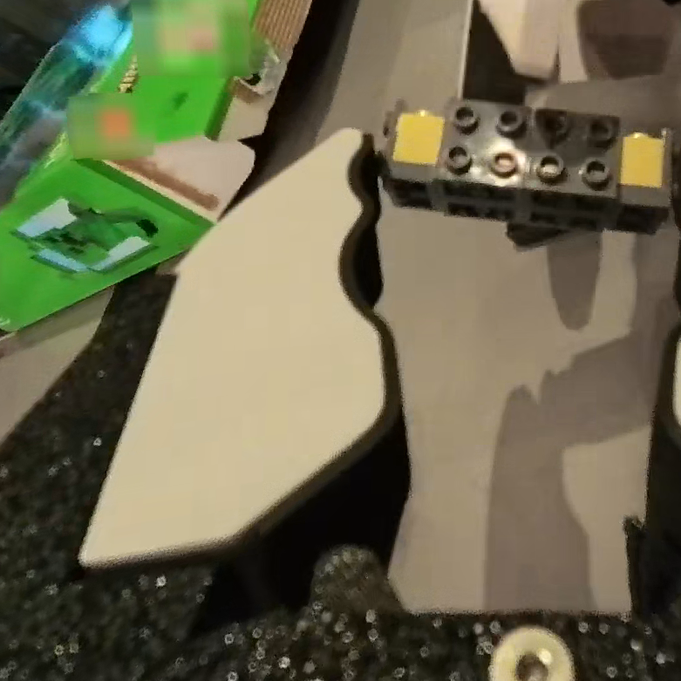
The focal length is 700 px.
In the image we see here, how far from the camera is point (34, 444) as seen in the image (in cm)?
8.3

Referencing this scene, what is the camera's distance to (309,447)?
0.251 feet

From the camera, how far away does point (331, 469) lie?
74 millimetres

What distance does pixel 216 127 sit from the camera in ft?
1.006

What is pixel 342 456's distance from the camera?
7.5 centimetres

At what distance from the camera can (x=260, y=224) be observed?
0.345 ft

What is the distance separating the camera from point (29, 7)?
130.26 inches

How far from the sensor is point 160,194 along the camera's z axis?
361 millimetres

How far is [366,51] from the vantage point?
350 millimetres
